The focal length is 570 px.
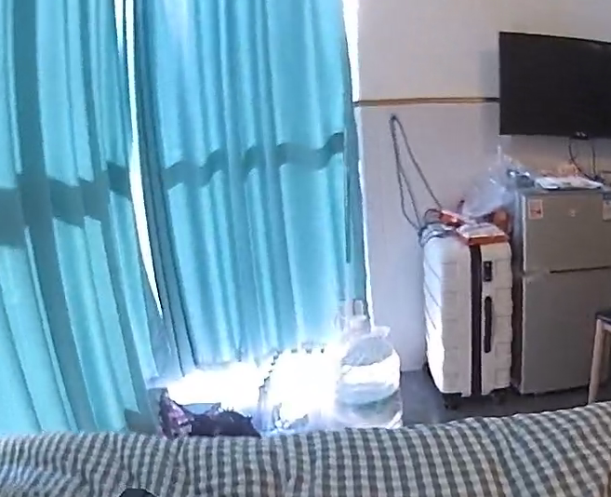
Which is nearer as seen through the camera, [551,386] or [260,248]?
[551,386]

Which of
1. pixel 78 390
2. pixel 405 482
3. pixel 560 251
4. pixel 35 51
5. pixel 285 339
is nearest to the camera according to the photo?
pixel 405 482

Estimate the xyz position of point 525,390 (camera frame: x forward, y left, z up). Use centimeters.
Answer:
(206.6, -85.6, -54.6)

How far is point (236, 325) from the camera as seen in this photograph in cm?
257.7

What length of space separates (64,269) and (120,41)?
1.05 metres

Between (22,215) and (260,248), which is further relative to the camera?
(260,248)

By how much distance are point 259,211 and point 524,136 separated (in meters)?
1.17

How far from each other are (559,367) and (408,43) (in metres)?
1.45

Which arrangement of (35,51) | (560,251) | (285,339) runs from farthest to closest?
(285,339) > (560,251) > (35,51)

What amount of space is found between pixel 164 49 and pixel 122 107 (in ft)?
1.06

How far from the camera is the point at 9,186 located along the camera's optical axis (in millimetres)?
1314

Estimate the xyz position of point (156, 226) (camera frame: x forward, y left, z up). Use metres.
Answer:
(2.404, 0.639, 0.104)

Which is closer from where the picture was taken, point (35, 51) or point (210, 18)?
point (35, 51)

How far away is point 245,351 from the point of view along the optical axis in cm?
260.1

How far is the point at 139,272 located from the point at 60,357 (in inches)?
29.25

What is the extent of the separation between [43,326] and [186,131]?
121.0cm

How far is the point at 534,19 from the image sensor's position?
85.62 inches

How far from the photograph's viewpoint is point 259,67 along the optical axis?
2.35 meters

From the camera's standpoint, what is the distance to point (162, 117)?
236.9cm

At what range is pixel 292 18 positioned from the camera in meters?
2.32

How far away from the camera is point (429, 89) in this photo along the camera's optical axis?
2.27m

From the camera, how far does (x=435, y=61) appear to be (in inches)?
88.49

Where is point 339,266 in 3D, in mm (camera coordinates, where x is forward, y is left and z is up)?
(2541, -152, -81)
